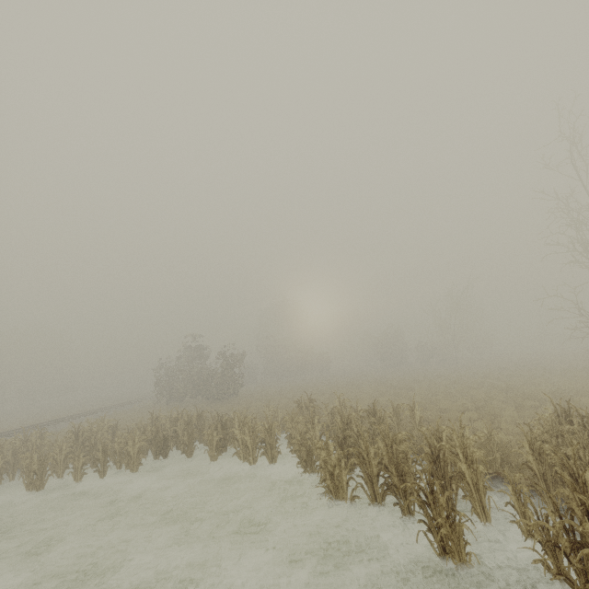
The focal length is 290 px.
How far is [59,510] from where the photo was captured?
9688mm

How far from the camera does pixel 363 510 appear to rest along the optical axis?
756cm

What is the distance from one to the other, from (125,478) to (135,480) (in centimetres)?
73

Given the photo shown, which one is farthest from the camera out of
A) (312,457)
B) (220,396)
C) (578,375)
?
(220,396)

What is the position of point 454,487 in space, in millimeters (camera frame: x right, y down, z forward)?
(3889, 4695, 7172)

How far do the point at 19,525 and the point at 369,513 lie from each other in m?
10.5

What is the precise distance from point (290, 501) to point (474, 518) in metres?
4.82

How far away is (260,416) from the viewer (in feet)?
61.6

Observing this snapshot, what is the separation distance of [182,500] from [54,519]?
12.6 ft

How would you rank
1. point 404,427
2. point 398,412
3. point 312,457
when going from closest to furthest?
point 312,457
point 398,412
point 404,427

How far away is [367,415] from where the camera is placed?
10469mm

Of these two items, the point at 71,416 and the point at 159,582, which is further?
the point at 71,416

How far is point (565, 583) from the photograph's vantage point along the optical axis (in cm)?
439

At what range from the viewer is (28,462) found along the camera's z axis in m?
11.1

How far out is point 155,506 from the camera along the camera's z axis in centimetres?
928

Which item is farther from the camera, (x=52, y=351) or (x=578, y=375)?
(x=52, y=351)

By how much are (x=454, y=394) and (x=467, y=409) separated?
4567mm

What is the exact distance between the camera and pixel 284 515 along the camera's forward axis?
7996mm

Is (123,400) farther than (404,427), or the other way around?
(123,400)

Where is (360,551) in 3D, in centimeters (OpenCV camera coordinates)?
(137, 537, 615)

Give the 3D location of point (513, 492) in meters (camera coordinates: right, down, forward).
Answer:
(4.02, 3.65, 5.42)
